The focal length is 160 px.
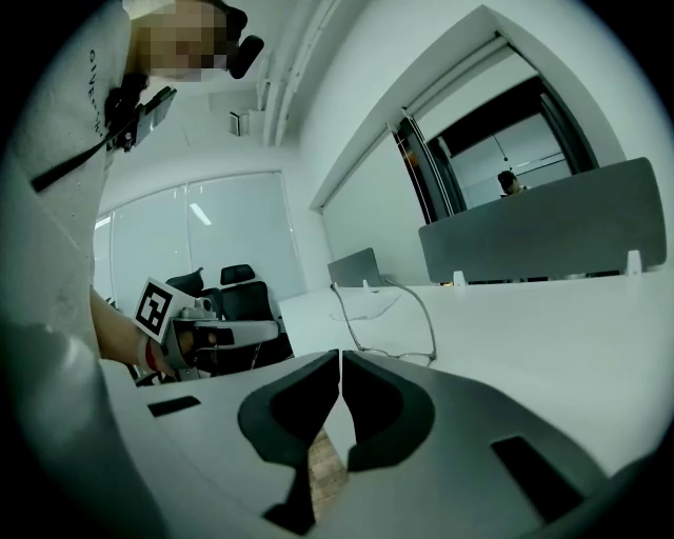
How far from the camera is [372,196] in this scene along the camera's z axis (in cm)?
114.0

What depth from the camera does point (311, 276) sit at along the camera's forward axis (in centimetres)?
194.9

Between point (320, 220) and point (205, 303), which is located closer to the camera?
point (205, 303)

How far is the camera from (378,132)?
2.910 ft

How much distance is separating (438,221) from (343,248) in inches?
49.05

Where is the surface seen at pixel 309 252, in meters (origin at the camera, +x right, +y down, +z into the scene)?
(-0.376, -0.231, 1.960)

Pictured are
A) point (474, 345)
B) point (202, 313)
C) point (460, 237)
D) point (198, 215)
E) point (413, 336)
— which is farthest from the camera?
point (198, 215)

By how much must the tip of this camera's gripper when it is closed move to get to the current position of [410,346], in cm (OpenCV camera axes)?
(14.2, 9.3, 16.6)

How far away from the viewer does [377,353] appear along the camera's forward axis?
0.928ft

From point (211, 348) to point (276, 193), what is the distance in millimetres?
2113

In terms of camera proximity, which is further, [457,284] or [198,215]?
[198,215]

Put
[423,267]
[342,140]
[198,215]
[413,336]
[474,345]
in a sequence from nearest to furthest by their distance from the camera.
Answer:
1. [474,345]
2. [413,336]
3. [423,267]
4. [342,140]
5. [198,215]

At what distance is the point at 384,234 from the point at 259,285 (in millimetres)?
1327

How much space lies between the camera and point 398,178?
885 mm

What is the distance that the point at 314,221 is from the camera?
2018 mm

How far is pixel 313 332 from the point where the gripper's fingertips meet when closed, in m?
0.405

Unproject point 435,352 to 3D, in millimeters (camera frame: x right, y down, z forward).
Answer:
(161, 137, 226)

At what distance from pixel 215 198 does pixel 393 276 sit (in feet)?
6.947

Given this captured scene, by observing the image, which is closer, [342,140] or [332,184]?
[342,140]

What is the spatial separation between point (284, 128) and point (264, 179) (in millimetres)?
742

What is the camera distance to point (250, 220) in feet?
5.552

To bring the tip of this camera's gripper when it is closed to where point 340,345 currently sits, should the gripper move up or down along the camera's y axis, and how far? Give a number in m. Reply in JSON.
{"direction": "down", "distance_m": 0.123}

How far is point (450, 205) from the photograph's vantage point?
694 millimetres

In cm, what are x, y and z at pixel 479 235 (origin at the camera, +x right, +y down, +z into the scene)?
(44.9, -11.3, 40.6)

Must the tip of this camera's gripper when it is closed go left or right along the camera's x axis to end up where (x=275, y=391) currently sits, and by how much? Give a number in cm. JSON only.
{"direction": "left", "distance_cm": 1.7}

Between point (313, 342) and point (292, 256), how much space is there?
1594 mm

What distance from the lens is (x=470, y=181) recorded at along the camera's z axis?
0.795 meters
